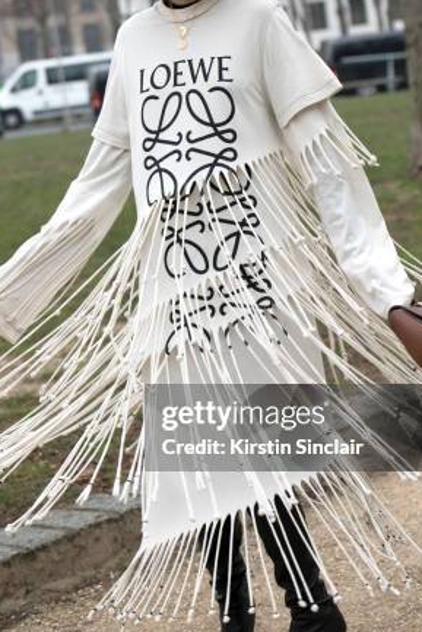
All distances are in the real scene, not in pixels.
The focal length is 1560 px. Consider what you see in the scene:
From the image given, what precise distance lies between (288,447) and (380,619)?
0.79 metres

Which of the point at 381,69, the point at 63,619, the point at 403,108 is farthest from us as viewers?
the point at 381,69

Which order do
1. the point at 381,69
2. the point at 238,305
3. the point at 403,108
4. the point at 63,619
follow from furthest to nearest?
the point at 381,69, the point at 403,108, the point at 63,619, the point at 238,305

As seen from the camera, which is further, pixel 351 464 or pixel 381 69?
pixel 381 69

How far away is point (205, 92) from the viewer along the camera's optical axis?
346cm

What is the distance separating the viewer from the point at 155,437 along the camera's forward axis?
3.49 m

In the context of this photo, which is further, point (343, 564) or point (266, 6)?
point (343, 564)

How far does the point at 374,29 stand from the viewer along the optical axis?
7381 cm

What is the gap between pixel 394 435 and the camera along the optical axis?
355cm

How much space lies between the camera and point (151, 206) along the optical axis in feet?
11.5

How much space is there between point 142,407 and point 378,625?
0.90 meters

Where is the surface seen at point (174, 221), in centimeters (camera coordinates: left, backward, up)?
(8, -350, 21)

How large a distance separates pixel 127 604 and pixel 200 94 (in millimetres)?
1144

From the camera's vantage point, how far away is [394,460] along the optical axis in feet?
11.3

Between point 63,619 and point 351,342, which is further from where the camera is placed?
point 63,619

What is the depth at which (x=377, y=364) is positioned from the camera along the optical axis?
354 cm

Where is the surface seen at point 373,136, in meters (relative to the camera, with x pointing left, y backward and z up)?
(-2.05, -19.75, 2.28)

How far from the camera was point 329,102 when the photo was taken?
11.4 feet

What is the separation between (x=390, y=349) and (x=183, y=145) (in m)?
0.66

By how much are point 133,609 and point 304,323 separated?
74cm

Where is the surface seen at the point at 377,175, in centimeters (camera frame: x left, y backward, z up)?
(-153, -1434, 129)

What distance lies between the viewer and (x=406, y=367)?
11.6ft

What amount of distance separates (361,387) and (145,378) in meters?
0.49
